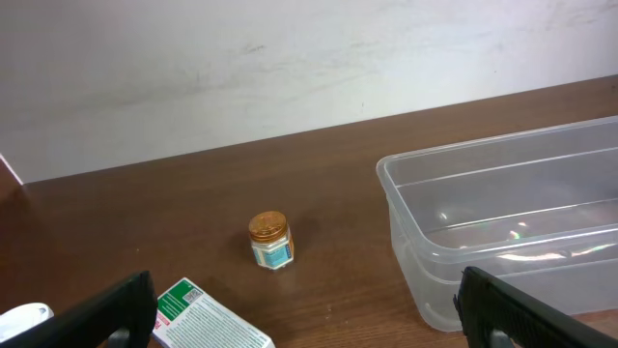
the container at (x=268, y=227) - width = 4 cm
